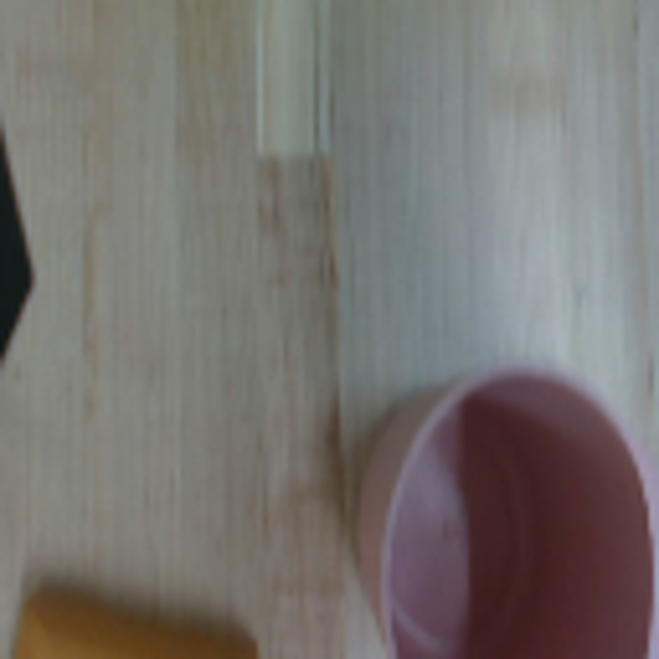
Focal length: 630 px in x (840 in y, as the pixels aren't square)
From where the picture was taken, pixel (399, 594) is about 25.9 cm away.
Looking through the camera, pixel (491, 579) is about 25.8 cm away.
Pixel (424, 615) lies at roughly 25.8 cm from the camera.
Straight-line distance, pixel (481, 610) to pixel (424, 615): 2.3 cm.
